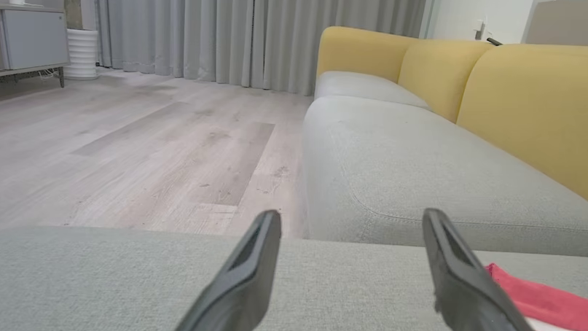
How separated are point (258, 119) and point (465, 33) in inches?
59.40

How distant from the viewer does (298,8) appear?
3433 mm

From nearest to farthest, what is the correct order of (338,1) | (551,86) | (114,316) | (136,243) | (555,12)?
(114,316) → (136,243) → (551,86) → (555,12) → (338,1)

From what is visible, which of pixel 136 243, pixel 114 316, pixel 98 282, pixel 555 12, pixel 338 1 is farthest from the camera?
pixel 338 1

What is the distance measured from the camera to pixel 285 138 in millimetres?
2116

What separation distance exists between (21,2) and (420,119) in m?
2.611

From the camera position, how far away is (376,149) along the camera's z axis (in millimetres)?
782

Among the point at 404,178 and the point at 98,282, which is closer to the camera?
the point at 98,282

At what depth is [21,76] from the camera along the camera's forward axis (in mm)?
2791

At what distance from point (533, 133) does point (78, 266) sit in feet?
3.649

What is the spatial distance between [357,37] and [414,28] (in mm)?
1044

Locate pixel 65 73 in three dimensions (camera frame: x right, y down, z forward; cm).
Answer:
(-166.1, -67.0, 288.1)

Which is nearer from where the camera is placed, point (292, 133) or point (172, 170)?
point (172, 170)

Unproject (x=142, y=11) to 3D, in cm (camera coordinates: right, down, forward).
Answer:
(-135.9, -139.7, 353.2)

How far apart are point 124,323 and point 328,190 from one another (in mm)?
505

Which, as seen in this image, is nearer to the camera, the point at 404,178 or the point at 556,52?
the point at 404,178

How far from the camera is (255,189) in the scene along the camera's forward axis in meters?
1.394

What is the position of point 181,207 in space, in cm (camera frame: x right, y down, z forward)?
(-35.8, 13.7, 120.8)

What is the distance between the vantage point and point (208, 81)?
12.128 ft

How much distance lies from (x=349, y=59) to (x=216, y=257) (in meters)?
2.635

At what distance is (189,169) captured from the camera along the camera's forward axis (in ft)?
4.968

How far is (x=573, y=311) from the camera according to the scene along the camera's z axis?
0.226 meters

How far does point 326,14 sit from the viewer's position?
343.1cm
